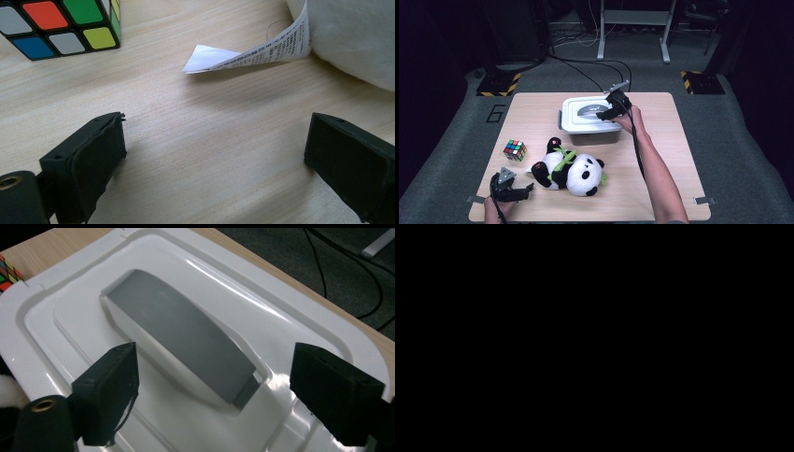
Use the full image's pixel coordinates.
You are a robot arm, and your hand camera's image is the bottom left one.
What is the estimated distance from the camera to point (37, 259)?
0.354 metres

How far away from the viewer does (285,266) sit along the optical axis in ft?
3.981

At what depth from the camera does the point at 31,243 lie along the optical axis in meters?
0.374

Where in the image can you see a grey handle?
(182, 340)

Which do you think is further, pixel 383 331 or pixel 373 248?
pixel 373 248

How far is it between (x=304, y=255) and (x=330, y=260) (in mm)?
153

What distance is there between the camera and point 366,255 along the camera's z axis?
1.225 metres

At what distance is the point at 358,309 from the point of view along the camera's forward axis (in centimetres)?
107.6

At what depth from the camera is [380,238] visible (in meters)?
1.274

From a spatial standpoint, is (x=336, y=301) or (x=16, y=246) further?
(x=336, y=301)

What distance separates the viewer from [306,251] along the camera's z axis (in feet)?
4.179

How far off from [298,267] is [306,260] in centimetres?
8.7

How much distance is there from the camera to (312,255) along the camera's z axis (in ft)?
4.133

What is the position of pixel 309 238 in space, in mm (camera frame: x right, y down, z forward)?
(746, -669, 1331)

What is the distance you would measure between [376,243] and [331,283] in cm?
45.6

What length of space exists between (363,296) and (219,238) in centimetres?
114.9

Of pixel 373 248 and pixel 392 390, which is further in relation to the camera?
pixel 373 248

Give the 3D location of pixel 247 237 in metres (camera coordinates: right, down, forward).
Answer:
(0.332, -0.673, 1.332)
